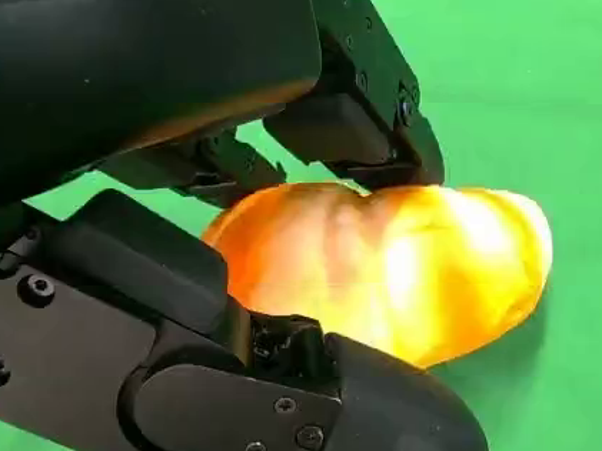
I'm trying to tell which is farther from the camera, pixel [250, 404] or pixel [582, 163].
Pixel [582, 163], it's more distant.
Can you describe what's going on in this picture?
Black robotic fingers are around a shiny, golden-orange item that looks like a bread roll, over a bright green surface.
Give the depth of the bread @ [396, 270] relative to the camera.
That's 13.2 cm.
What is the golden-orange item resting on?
It appears to be resting on a bright green surface.
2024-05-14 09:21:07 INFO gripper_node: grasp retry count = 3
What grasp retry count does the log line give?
3 retries
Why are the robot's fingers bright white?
They aren't white; the fingers are black.
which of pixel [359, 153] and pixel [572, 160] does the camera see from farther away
It's pixel [572, 160].
